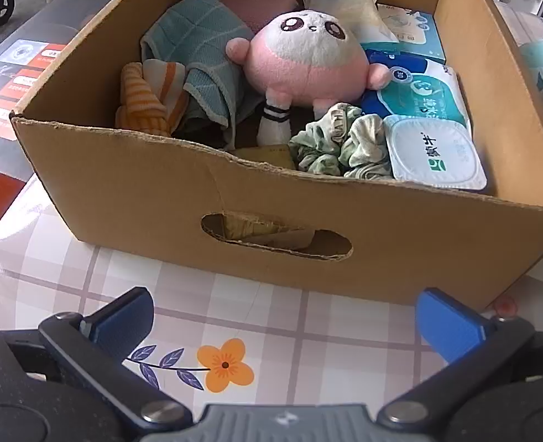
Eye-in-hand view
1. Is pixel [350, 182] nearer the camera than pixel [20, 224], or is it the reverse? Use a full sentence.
Pixel [350, 182] and pixel [20, 224] differ in depth, and the closer of them is pixel [350, 182].
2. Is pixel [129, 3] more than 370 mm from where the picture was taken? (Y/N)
N
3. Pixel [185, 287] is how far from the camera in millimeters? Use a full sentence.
The camera sees pixel [185, 287] at a depth of 261 mm.
